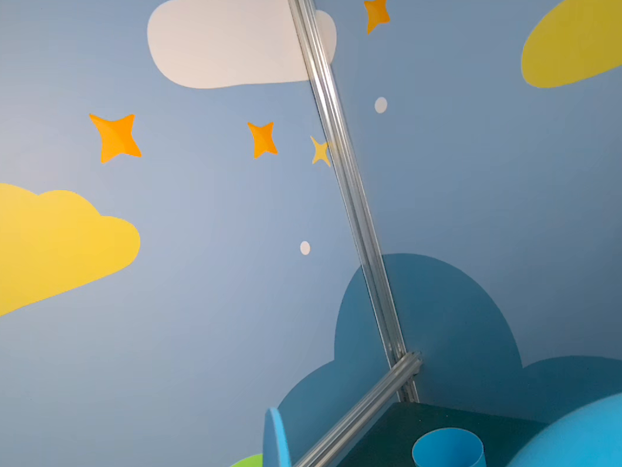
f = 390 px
What's the depth of point [399, 95] in this frame? Round it.
~76 centimeters
What's the depth to point [150, 282]? Round it.
~54 centimeters
Report the depth value at point [413, 346]. Round it.
~87 centimeters
What distance is there between point [149, 101] and point [413, 346]? Round it.
~67 centimeters
What's the depth of point [205, 108] in this frame? Round it.
~65 centimeters
What's the depth of point [149, 101] in this frame? Round it.
~58 centimeters
